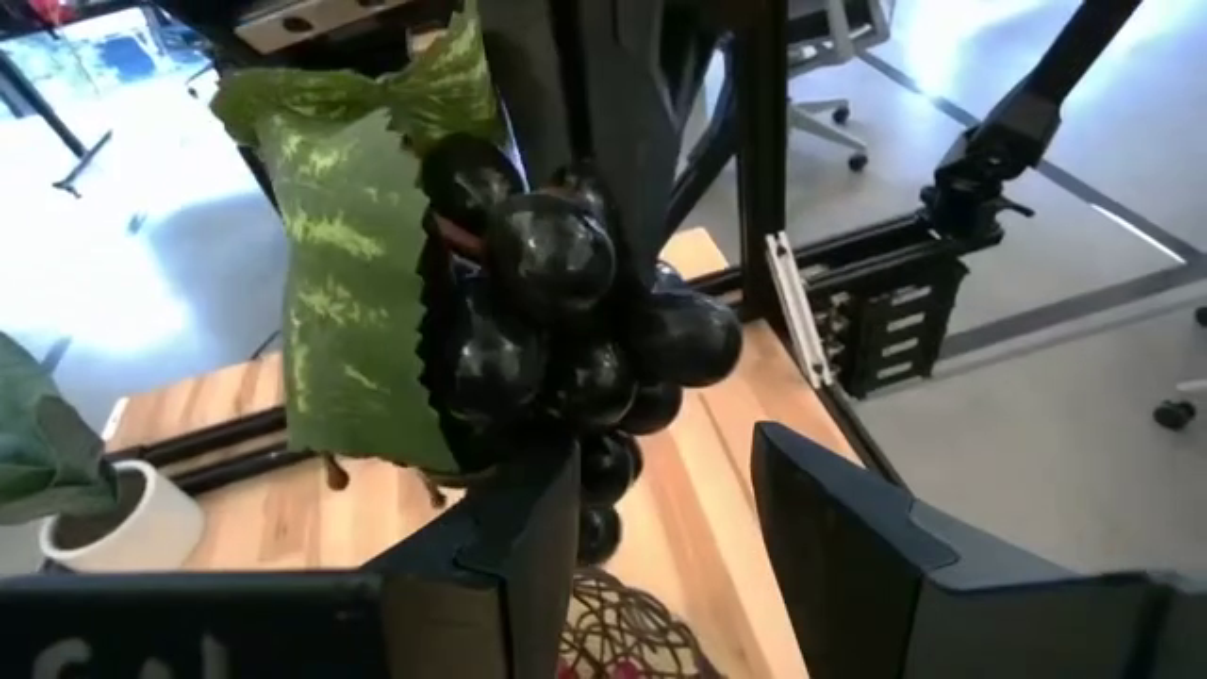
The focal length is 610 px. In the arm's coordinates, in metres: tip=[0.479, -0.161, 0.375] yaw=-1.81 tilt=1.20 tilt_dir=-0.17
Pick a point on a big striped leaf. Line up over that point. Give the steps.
Big striped leaf: pixel (349, 246)
Spot straight below the gripper: below the image
Error right in the image ≈ -0.040 m
Error up in the image ≈ 0.005 m
Image right, in the arm's axes = (cos(yaw), sin(yaw)) = (cos(-1.81), sin(-1.81)) = (-0.237, -0.972)
Image up, in the arm's axes = (-sin(yaw), cos(yaw)) = (0.972, -0.237)
Move = error right · image right + error up · image up = -0.040 · (-0.237, -0.972) + 0.005 · (0.972, -0.237) = (0.014, 0.038) m
Target = tip + move = (0.479, -0.161) + (0.014, 0.038) = (0.493, -0.123) m
Length of the move = √(0.014² + 0.038²) = 0.040 m
Lined up to begin with (within 0.02 m)? 0.040 ≥ 0.02, so no
